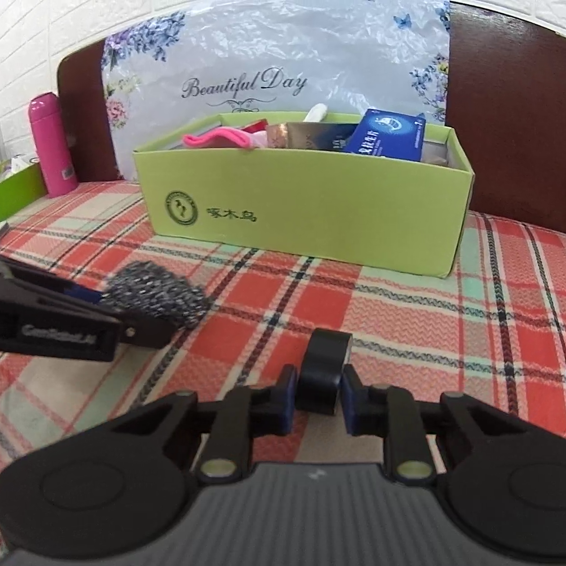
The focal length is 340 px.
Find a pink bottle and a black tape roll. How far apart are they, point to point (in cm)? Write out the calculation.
Pink bottle: at (51, 144), depth ≈ 40.7 cm
Black tape roll: at (326, 357), depth ≈ 13.9 cm
Offset in the image plane ≈ 54.8 cm
Depth offset = 40.7 - 13.9 = 26.8 cm
Distance = √(offset in the image plane² + depth offset²) = √(54.8² + 26.8²) = 61.0 cm
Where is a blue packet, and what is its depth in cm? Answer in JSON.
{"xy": [391, 134], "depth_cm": 24.5}
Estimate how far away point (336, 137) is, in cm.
25.9
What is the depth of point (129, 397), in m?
0.163
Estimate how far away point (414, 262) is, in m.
0.246
